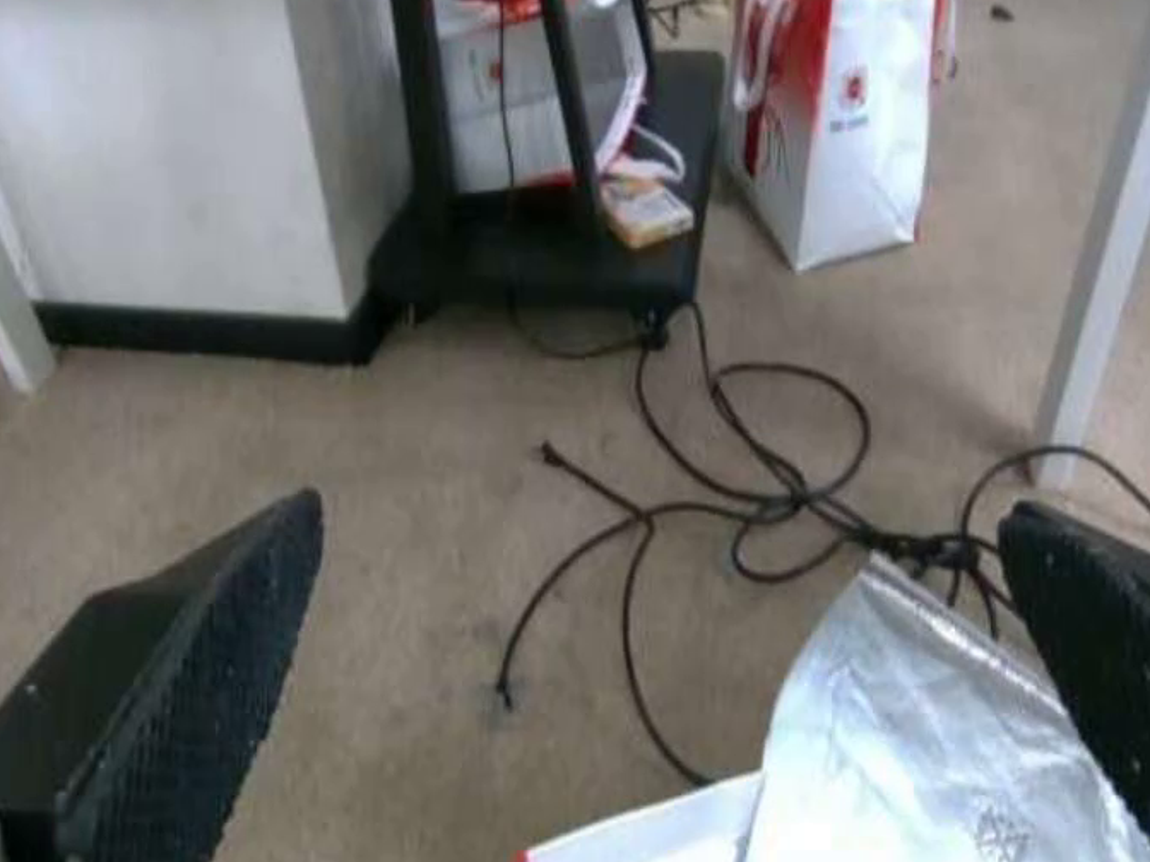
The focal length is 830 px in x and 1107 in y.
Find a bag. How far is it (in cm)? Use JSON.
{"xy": [844, 12], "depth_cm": 98.0}
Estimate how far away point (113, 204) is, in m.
1.001
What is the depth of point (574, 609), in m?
0.775
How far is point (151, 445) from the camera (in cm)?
96.5
